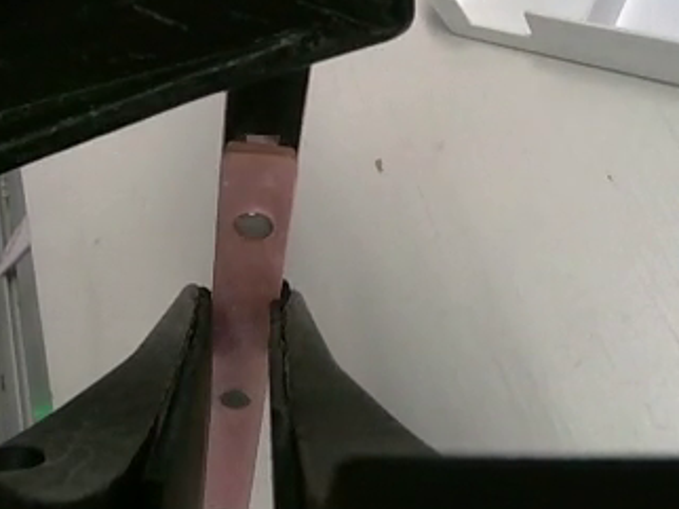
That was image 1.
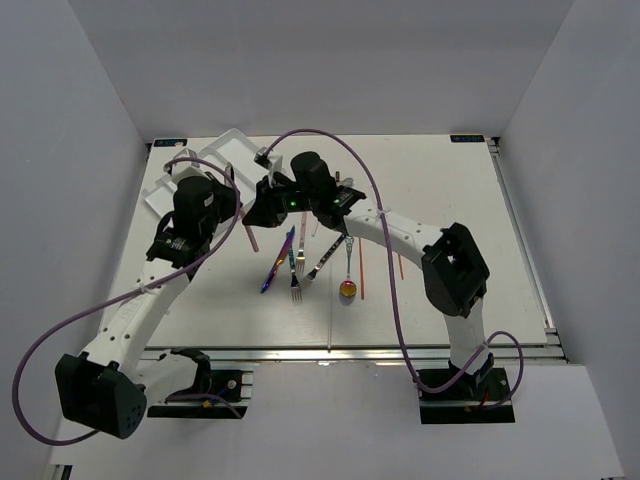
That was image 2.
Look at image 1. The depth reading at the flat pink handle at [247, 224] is 135 millimetres.
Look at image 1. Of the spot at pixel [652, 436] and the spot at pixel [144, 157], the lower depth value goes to the spot at pixel [652, 436].
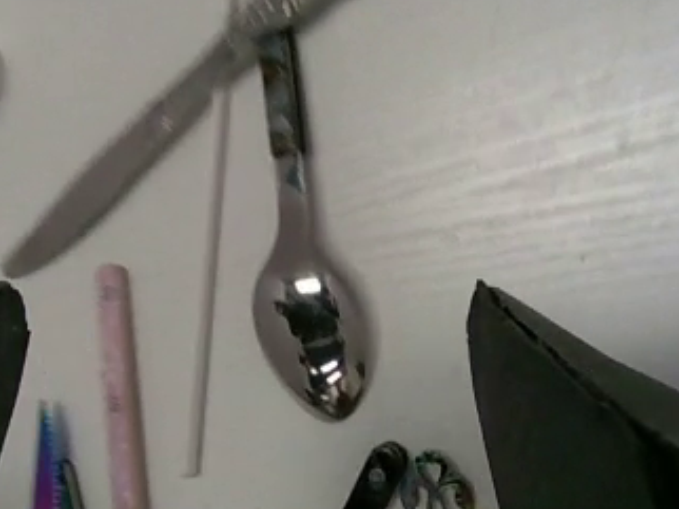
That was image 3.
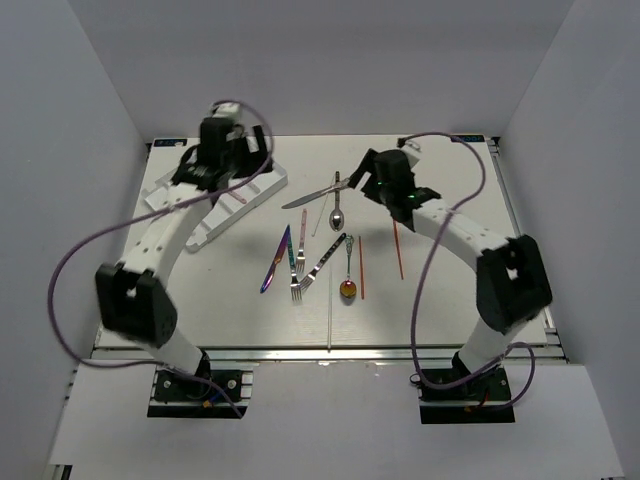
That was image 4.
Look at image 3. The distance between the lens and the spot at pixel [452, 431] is 289 millimetres.
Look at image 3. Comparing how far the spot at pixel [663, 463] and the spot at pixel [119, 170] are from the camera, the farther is the spot at pixel [119, 170].
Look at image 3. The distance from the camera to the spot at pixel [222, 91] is 327 millimetres.
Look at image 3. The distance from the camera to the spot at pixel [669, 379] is 260 millimetres.
